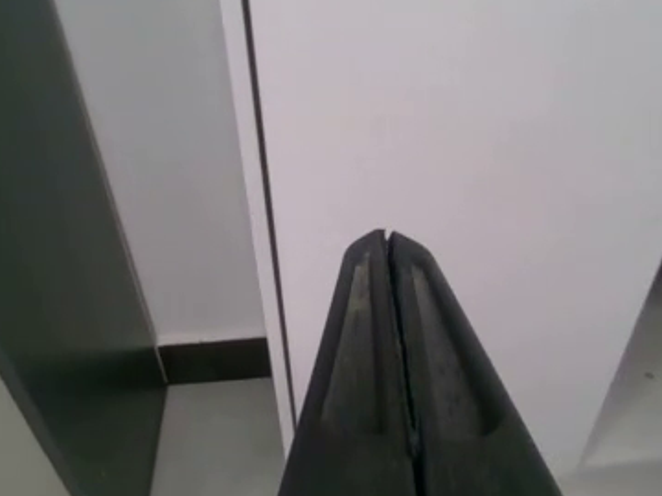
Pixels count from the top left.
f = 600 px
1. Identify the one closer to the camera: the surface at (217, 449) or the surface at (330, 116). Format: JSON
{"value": "surface at (330, 116)"}
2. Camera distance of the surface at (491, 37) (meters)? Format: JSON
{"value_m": 0.260}
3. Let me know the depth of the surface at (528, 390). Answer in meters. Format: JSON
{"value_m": 0.409}
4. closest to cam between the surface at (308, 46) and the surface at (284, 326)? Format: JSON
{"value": "surface at (308, 46)"}
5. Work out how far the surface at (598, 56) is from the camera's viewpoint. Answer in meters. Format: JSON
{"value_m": 0.267}
